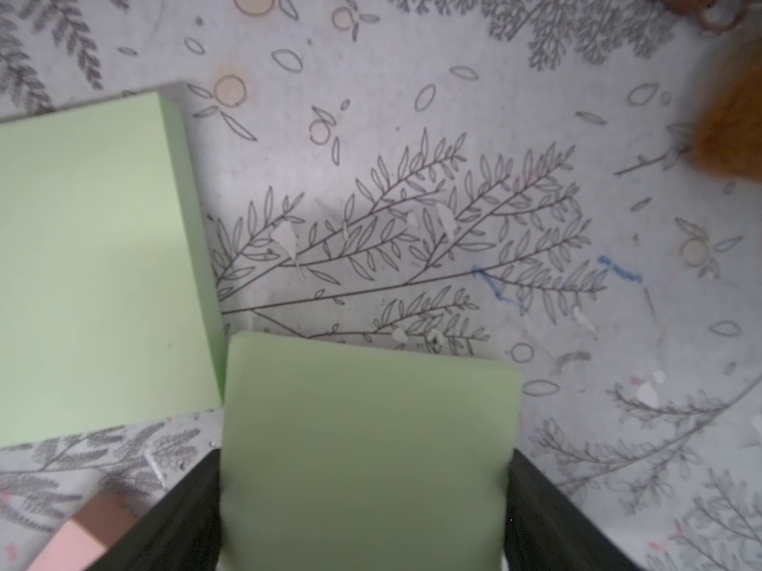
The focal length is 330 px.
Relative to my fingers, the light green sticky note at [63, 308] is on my left.
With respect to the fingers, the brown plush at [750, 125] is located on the right.
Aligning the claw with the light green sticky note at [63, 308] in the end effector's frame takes 8.4 cm left and 4.1 cm up.
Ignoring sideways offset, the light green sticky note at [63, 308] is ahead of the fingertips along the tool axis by 1.4 cm.
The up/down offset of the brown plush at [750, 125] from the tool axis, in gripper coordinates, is 8.4 cm up.
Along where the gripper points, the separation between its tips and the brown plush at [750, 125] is 2.4 cm.
